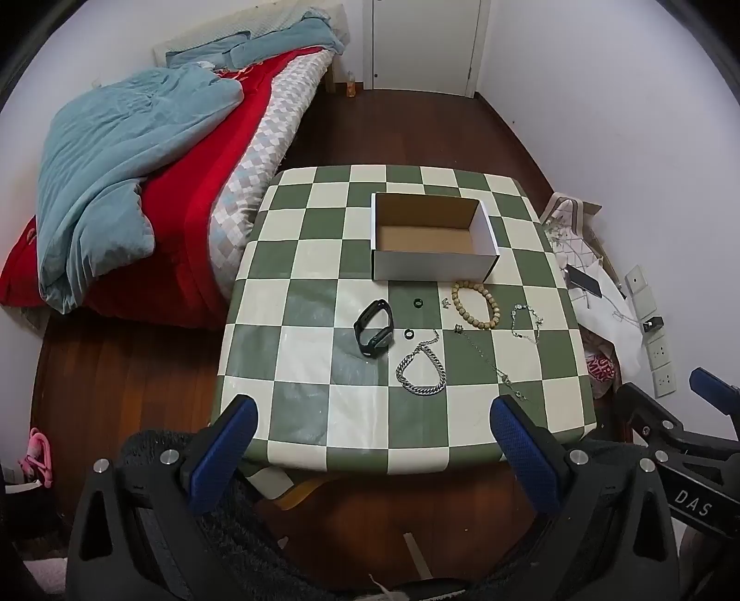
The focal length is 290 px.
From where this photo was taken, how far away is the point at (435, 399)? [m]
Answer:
Roughly 0.343 metres
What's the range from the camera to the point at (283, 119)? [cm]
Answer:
Roughly 69.7 centimetres
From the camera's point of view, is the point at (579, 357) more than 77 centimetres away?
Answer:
No
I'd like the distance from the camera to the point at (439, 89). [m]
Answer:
Roughly 1.768 metres
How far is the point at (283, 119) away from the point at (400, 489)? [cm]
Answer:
Roughly 112.8 centimetres
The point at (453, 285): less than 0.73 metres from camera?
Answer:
Yes
